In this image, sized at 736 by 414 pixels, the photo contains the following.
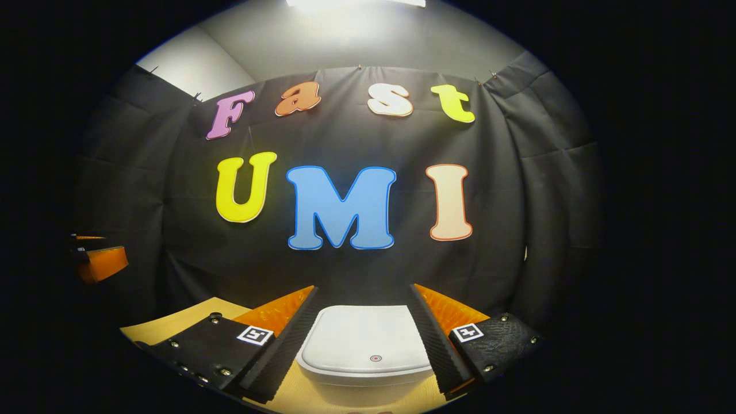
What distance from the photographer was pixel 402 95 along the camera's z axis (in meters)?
0.640

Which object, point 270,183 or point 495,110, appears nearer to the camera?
point 270,183

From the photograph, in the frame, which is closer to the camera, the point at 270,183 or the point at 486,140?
the point at 270,183

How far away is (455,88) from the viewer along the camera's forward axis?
66.7cm

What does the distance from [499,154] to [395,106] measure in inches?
19.72

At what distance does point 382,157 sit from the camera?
596 millimetres

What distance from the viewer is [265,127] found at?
0.563 meters

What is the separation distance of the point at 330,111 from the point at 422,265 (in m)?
0.708

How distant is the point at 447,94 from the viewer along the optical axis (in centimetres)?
65.9

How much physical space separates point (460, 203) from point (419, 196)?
0.536 ft

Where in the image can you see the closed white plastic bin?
[365, 345]

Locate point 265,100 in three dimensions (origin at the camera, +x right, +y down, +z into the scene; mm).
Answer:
(-426, -538, 562)

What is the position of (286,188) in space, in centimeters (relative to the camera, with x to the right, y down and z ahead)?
(-25.8, -8.7, 56.0)

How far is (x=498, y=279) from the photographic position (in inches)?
21.82

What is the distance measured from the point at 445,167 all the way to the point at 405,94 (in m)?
0.413

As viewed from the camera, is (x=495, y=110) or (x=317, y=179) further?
(x=495, y=110)

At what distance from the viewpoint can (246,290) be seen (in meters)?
0.550

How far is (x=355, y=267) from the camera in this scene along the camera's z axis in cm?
57.4
